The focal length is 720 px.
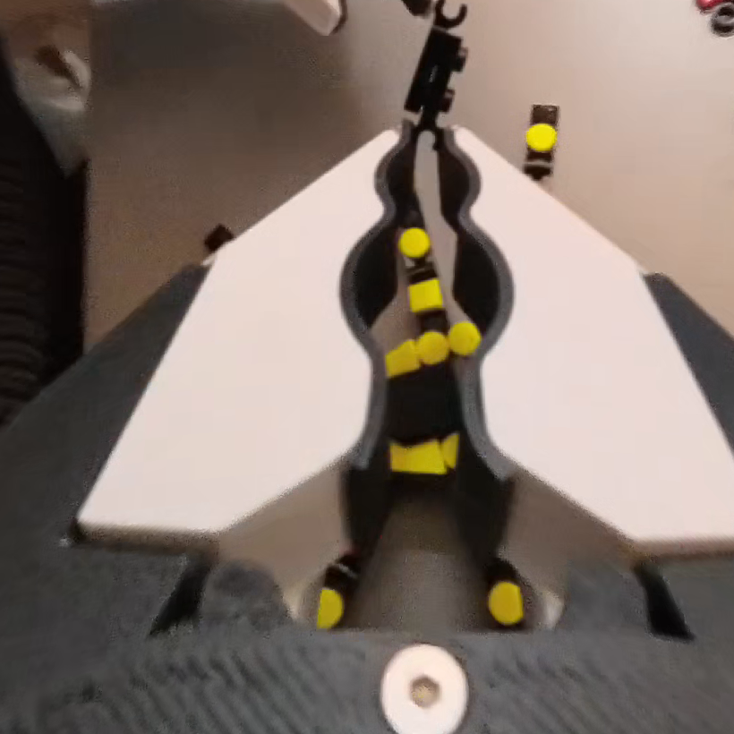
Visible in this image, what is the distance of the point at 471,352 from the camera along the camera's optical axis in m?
0.173

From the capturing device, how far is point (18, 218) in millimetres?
239

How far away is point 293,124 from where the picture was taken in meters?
0.219

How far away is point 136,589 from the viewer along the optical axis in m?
0.068

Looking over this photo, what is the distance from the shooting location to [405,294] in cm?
20.0

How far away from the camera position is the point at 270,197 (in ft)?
0.714

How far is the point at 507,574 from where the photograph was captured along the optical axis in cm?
18.1

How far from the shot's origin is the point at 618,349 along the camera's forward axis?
0.270 ft

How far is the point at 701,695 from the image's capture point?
5.5 cm

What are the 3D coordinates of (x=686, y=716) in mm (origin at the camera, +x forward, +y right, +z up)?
(54, 22, -22)
